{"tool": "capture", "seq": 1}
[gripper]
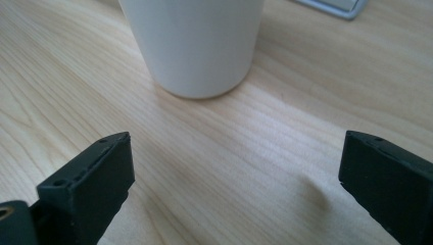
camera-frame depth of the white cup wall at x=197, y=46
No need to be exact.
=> The white cup wall at x=197, y=46 sits about 98 millimetres away.
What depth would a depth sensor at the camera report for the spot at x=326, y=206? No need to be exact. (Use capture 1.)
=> That's 103 millimetres.
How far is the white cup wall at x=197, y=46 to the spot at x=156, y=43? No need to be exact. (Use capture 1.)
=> Best guess: 19 millimetres.
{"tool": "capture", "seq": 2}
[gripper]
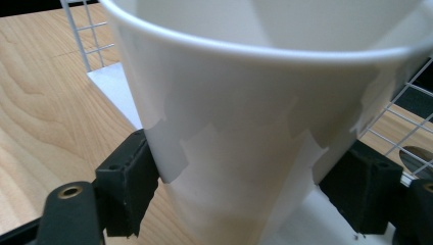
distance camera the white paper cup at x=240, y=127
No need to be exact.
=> That's 44 millimetres.
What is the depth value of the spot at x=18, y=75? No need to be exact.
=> The spot at x=18, y=75 sits about 259 millimetres away.
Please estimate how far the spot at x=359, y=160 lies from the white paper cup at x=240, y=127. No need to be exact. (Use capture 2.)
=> It comes to 48 millimetres.
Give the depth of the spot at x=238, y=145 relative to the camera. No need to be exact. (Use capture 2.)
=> Maybe 48 millimetres.
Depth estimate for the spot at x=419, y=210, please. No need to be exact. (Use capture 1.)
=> The spot at x=419, y=210 sits about 58 millimetres away.
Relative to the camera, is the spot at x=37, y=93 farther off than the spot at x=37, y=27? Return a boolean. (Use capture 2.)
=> False
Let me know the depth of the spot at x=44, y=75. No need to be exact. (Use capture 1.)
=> The depth is 143 millimetres.
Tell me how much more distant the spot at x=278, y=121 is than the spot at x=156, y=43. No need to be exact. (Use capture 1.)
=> Looks like 38 millimetres.
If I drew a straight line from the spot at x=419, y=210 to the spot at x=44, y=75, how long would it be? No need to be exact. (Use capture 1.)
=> ~193 millimetres
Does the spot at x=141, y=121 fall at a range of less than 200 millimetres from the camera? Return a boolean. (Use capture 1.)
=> True
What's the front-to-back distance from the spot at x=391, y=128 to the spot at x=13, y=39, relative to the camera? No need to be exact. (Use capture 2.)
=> My estimate is 44 millimetres.
